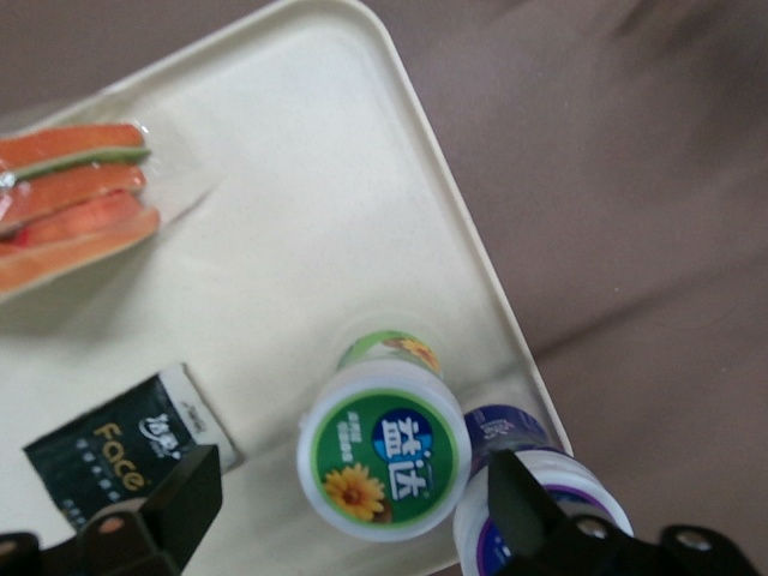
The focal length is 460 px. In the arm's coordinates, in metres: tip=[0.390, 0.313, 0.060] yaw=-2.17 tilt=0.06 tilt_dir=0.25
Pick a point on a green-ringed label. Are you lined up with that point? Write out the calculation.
Green-ringed label: pixel (385, 450)
Going straight down, the gripper lands at: (360, 447)
Error right in the image: about 0.009 m
Error up in the image: about 0.004 m
Image right, in the arm's axes = (cos(yaw), sin(yaw)) = (cos(-2.17), sin(-2.17)) = (-0.564, -0.826)
Image up, in the arm's axes = (-sin(yaw), cos(yaw)) = (0.826, -0.564)
Move = error right * image right + error up * image up = 0.009 * (-0.564, -0.826) + 0.004 * (0.826, -0.564) = (-0.002, -0.010) m
New position = tip + move = (0.390, 0.313) + (-0.002, -0.010) = (0.388, 0.303) m
Length of the move = sqrt((-0.002)^2 + (-0.010)^2) = 0.010 m
Lined up (within 0.02 m)? 0.010 < 0.02, so yes
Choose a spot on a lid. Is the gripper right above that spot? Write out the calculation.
Lid: pixel (591, 485)
Going straight down, the gripper lands at: (360, 447)
Error right in the image: about 0.074 m
Error up in the image: about -0.009 m
Image right, in the arm's axes = (cos(yaw), sin(yaw)) = (cos(-2.17), sin(-2.17)) = (-0.564, -0.826)
Image up, in the arm's axes = (-sin(yaw), cos(yaw)) = (0.826, -0.564)
Move = error right * image right + error up * image up = 0.074 * (-0.564, -0.826) + (-0.009) * (0.826, -0.564) = (-0.049, -0.056) m
New position = tip + move = (0.390, 0.313) + (-0.049, -0.056) = (0.341, 0.257) m
Length of the move = sqrt((-0.049)^2 + (-0.056)^2) = 0.074 m
Lined up (within 0.02 m)? 0.074 >= 0.02, so no
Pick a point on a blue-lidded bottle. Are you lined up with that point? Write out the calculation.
Blue-lidded bottle: pixel (514, 425)
Going straight down, the gripper lands at: (360, 447)
Error right in the image: about 0.062 m
Error up in the image: about -0.012 m, after correcting for the viewing angle (in raw pixels, the point is above the landing spot)
Image right, in the arm's axes = (cos(yaw), sin(yaw)) = (cos(-2.17), sin(-2.17)) = (-0.564, -0.826)
Image up, in the arm's axes = (-sin(yaw), cos(yaw)) = (0.826, -0.564)
Move = error right * image right + error up * image up = 0.062 * (-0.564, -0.826) + (-0.012) * (0.826, -0.564) = (-0.045, -0.044) m
New position = tip + move = (0.390, 0.313) + (-0.045, -0.044) = (0.345, 0.269) m
Length of the move = sqrt((-0.045)^2 + (-0.044)^2) = 0.063 m
Lined up (within 0.02 m)? 0.063 >= 0.02, so no
